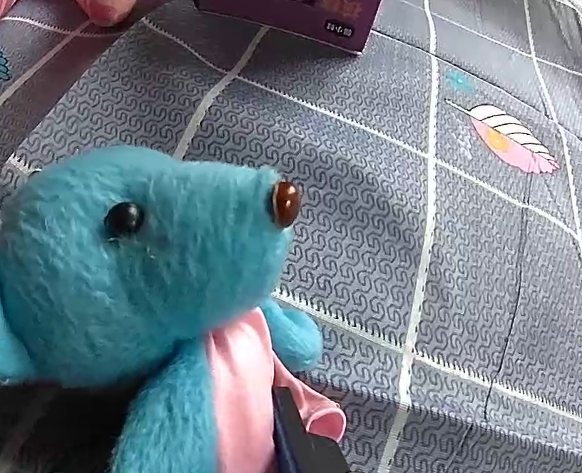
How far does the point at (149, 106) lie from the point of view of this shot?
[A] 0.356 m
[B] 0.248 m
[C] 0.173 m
[C] 0.173 m
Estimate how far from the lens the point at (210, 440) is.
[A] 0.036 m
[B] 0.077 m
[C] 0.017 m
[B] 0.077 m
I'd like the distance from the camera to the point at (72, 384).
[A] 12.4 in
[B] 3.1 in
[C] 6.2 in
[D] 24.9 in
[B] 3.1 in
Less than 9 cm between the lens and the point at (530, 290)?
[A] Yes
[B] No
[B] No
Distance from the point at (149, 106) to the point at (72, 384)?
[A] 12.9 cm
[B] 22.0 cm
[A] 12.9 cm
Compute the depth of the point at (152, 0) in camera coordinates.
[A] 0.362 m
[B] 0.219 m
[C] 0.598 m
[B] 0.219 m
